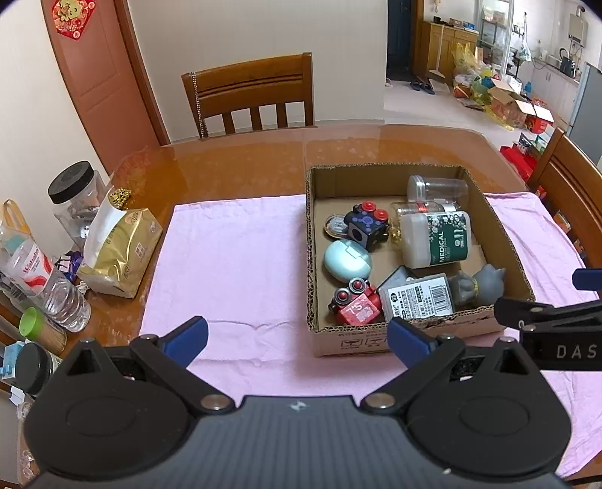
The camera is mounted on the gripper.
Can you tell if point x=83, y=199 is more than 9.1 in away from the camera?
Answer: yep
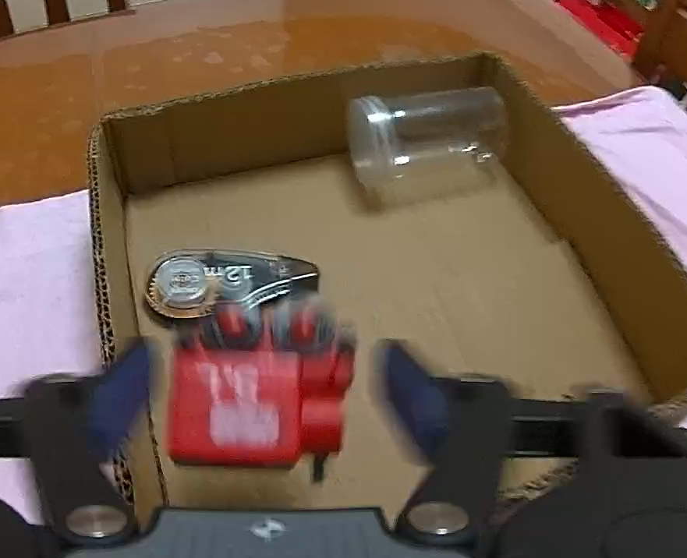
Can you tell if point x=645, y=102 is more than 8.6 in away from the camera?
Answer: yep
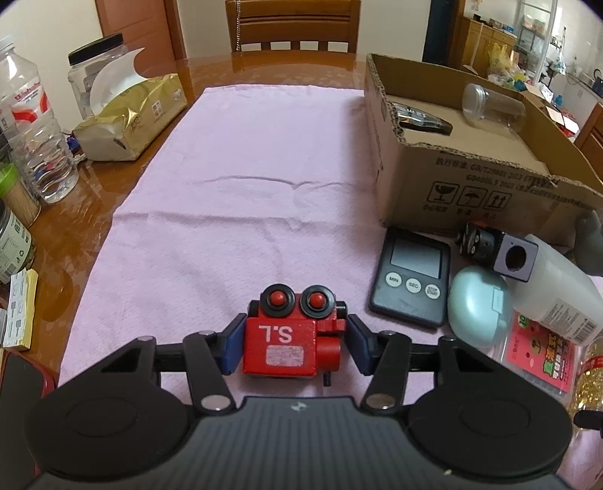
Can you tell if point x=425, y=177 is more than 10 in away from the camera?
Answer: nope
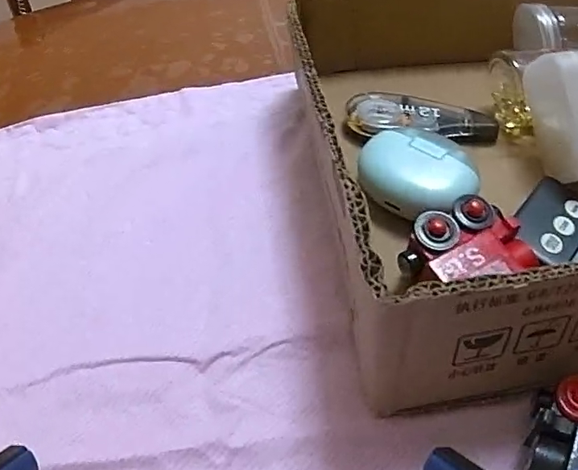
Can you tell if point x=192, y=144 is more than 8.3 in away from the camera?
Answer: yep
